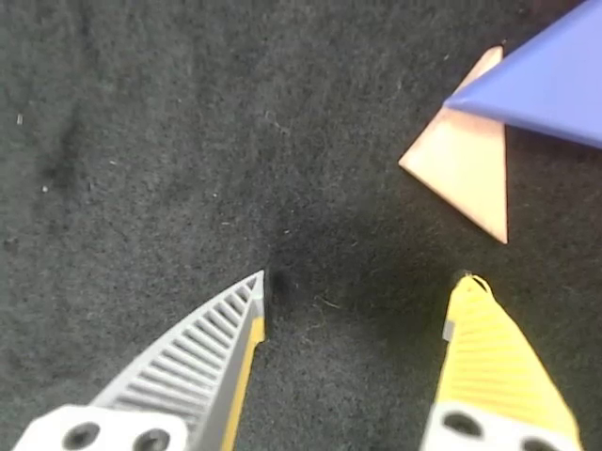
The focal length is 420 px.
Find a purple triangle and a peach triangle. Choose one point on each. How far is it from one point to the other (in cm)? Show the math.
Purple triangle: at (546, 80), depth ≈ 10.0 cm
Peach triangle: at (465, 174), depth ≈ 11.3 cm
Offset across the image ≈ 2.5 cm
Depth offset = 11.3 − 10.0 = 1.3 cm
Straight-line distance = √(offset across the image² + depth offset²) = √(2.5² + 1.3²) = 2.8 cm
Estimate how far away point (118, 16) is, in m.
0.108
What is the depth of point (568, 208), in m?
0.120
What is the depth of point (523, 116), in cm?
10.3
